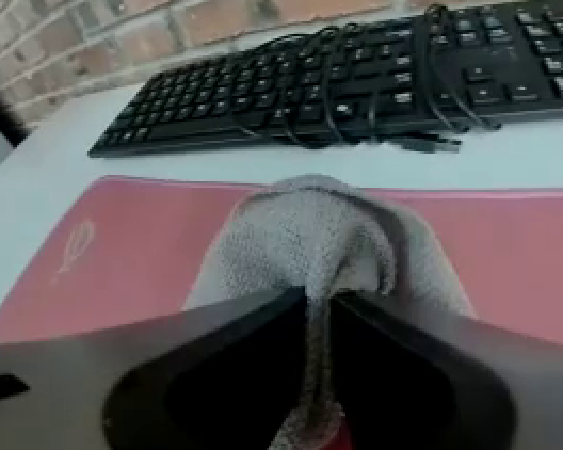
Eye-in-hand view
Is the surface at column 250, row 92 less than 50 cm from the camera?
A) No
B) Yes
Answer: B) Yes
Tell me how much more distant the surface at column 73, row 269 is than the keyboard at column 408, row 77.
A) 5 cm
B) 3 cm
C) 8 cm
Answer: A) 5 cm
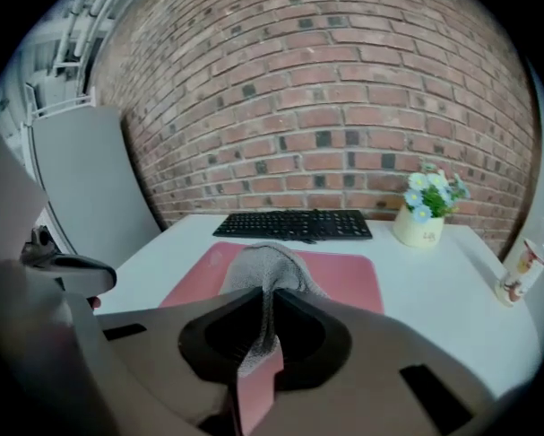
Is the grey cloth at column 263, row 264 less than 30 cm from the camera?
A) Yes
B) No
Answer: A) Yes
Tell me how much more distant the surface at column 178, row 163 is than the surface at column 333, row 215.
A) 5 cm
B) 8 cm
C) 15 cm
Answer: C) 15 cm
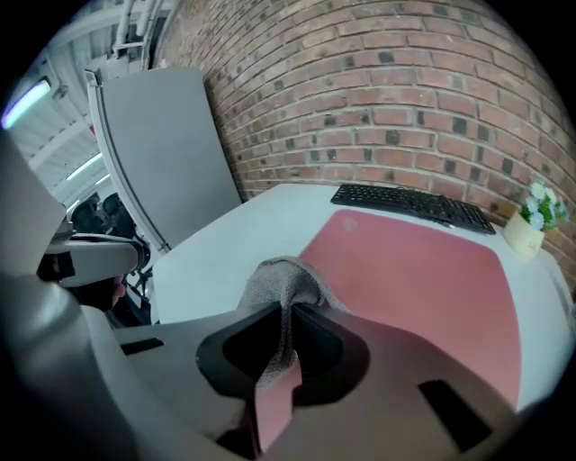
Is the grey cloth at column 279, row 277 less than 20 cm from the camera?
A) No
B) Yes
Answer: B) Yes
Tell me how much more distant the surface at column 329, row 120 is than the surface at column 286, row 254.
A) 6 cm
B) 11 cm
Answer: B) 11 cm
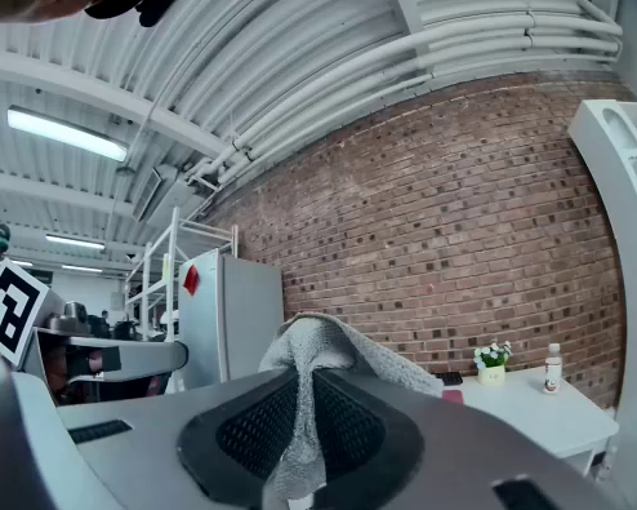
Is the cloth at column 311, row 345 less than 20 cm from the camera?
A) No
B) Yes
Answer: B) Yes
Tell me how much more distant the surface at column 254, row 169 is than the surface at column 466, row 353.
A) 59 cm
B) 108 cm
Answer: B) 108 cm
